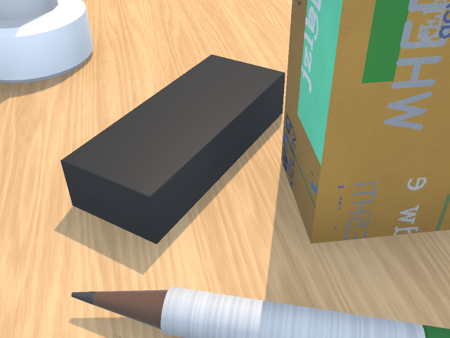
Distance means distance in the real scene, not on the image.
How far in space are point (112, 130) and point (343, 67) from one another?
0.11 m

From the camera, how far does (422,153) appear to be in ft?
0.57

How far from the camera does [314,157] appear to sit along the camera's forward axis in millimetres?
178

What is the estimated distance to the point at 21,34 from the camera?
286mm

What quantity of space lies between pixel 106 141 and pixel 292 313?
0.352 feet

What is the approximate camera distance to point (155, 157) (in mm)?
201

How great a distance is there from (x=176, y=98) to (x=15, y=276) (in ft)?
0.35

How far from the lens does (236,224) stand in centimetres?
20.5

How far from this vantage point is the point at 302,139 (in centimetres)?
19.4

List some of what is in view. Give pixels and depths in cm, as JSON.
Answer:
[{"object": "block", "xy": [174, 146], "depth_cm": 20.7}]

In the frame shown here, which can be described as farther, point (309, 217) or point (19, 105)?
point (19, 105)

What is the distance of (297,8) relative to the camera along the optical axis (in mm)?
184

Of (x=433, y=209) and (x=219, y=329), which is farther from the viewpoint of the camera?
(x=433, y=209)

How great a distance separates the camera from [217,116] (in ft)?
0.74

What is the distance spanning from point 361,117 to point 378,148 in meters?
0.02

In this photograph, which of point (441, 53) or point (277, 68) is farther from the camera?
point (277, 68)

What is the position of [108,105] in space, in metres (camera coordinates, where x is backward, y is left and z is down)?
(-0.284, 0.067, -0.037)

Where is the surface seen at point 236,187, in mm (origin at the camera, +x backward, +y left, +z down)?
(-224, -5, 8)
